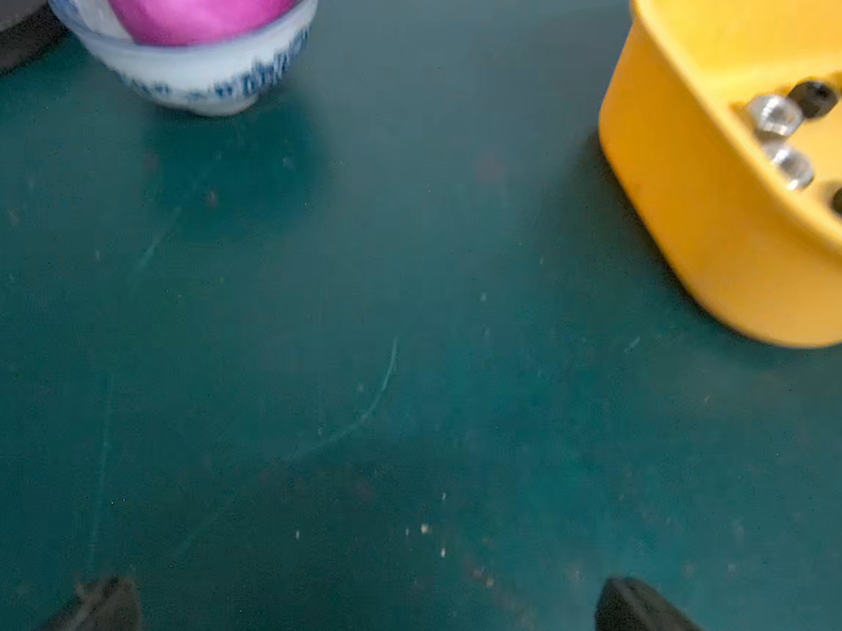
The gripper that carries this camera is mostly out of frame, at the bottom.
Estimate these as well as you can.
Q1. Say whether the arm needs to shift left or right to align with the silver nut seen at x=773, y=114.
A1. It's right for the silver nut seen at x=773, y=114.

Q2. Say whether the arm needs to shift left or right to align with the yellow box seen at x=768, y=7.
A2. It's right for the yellow box seen at x=768, y=7.

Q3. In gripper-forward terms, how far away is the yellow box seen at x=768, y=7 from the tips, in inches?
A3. 8.4 inches.

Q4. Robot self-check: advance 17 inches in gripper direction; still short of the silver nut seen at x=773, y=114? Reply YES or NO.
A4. NO

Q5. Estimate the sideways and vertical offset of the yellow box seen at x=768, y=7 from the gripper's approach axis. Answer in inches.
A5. It's 7.6 inches to the right and 4.3 inches up in the gripper's frame.

